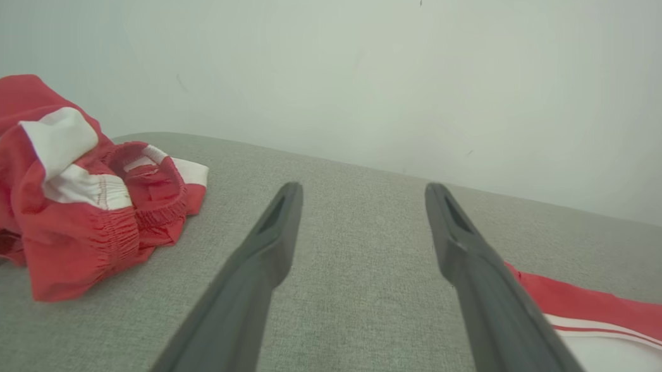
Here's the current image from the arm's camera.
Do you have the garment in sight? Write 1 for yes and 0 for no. 1
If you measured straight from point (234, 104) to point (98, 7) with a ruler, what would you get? 0.277 metres
